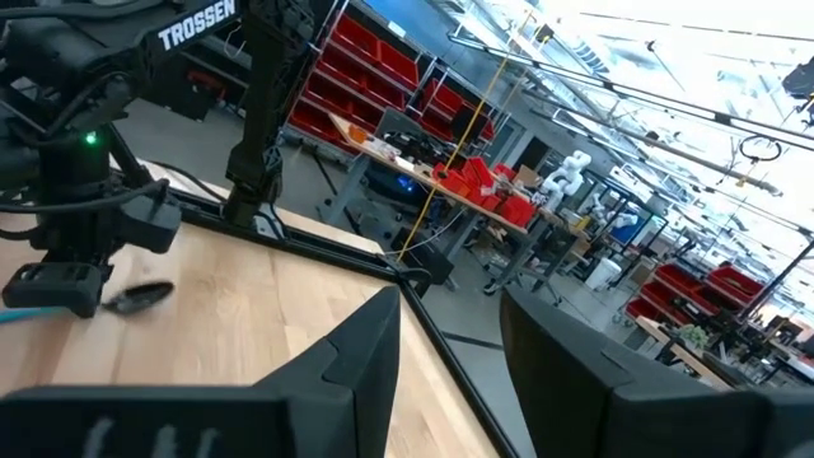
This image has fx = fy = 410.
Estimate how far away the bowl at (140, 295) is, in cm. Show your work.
True size ≈ 7.9 cm
Edges: (111, 310), (172, 282)
Size in pixels = √((172 - 111)² + (310 - 282)²) = 67 px
Depth = focal length · true size / size in pixels = 410 · 7.9 / 67 = 48.3 cm
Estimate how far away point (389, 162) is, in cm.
278.6
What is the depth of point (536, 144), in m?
5.52
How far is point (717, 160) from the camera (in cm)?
461.7
